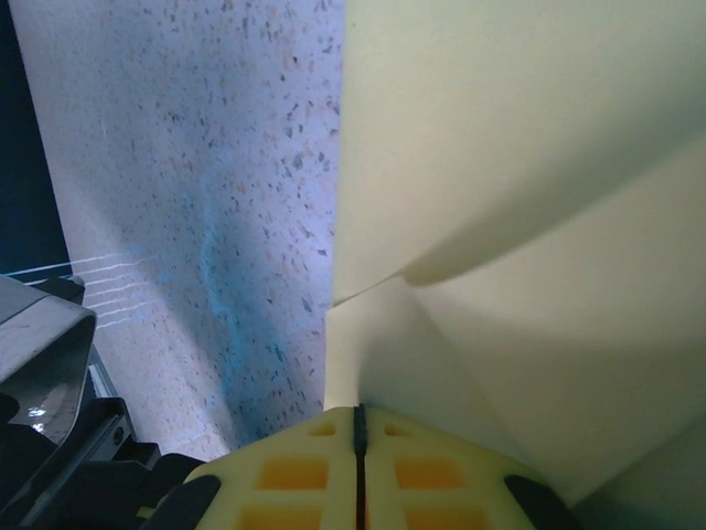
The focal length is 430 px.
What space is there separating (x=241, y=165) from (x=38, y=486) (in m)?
0.11

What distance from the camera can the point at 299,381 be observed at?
0.12 m

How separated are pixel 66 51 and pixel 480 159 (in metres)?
0.32

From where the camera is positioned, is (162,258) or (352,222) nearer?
(352,222)

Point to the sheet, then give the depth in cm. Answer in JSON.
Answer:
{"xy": [496, 166], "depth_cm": 6.0}

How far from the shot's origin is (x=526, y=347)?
63mm

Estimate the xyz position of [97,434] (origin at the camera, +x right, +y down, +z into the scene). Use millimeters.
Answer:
(-87, 56, 145)

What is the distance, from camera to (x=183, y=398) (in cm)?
23.6

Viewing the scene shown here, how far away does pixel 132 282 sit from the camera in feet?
0.89

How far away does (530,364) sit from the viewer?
0.206ft

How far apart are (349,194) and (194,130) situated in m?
0.08

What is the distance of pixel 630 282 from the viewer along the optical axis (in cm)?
5.0

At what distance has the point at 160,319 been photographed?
0.24 meters

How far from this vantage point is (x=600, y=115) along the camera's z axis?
48 millimetres

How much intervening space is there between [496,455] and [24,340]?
0.09 metres

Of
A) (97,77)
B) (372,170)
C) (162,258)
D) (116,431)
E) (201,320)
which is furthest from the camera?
(97,77)

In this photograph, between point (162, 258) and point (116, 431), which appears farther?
point (162, 258)

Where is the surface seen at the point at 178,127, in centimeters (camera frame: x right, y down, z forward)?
(-6.2, -5.0, 15.0)
